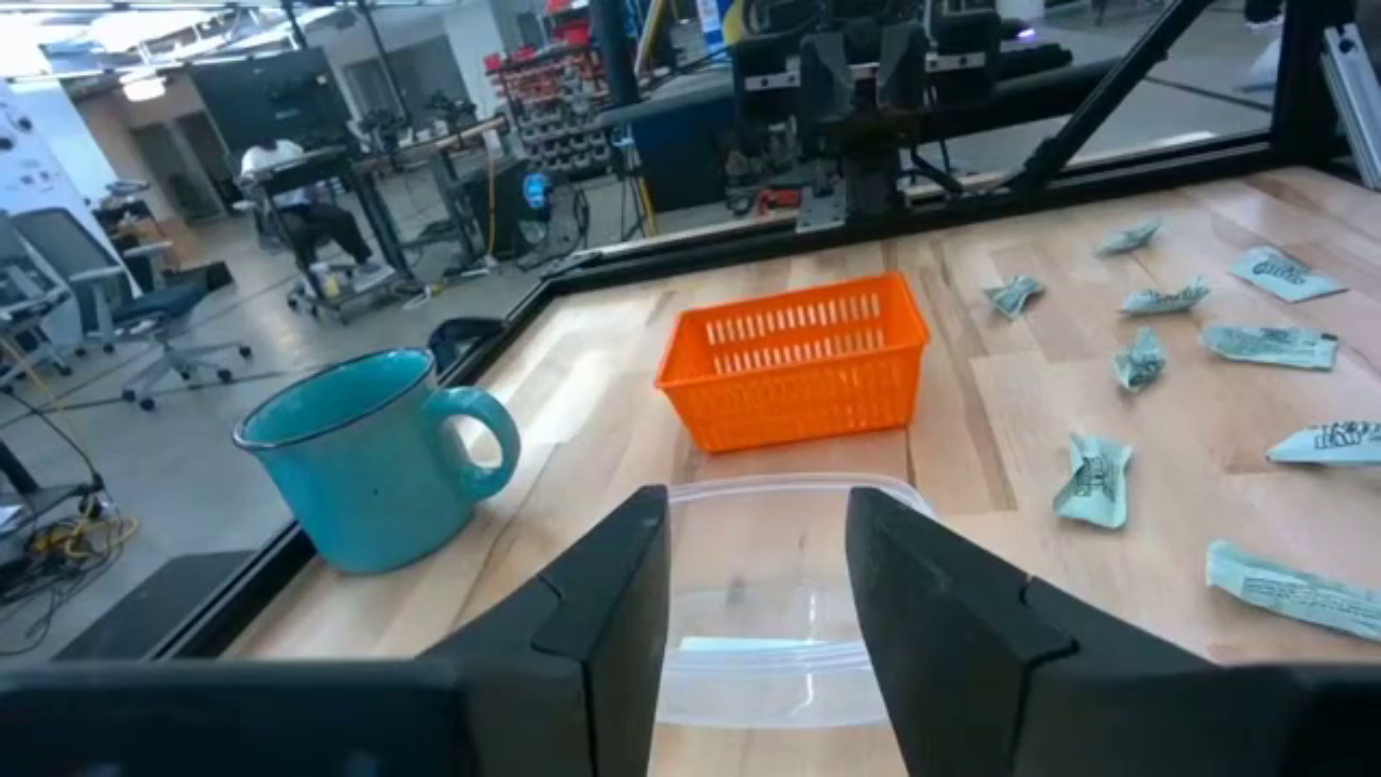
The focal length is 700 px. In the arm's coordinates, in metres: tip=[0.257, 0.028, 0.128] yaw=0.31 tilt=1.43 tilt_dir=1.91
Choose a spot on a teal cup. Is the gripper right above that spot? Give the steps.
Teal cup: at (357, 445)
Where the gripper would land: below the image
Error right in the image ≈ -0.206 m
Error up in the image ≈ 0.211 m
Image right, in the arm's axes = (cos(yaw), sin(yaw)) = (cos(0.31), sin(0.31)) = (0.952, 0.305)
Image up, in the arm's axes = (-sin(yaw), cos(yaw)) = (-0.305, 0.952)
Move = error right × image right + error up × image up = -0.206 × (0.952, 0.305) + 0.211 × (-0.305, 0.952) = (-0.260, 0.138) m
Target = tip + move = (0.257, 0.028) + (-0.260, 0.138) = (-0.003, 0.166) m
Length of the move = √((-0.260)² + 0.138²) = 0.294 m
Lined up (within 0.02 m)? 0.294 ≥ 0.02, so no
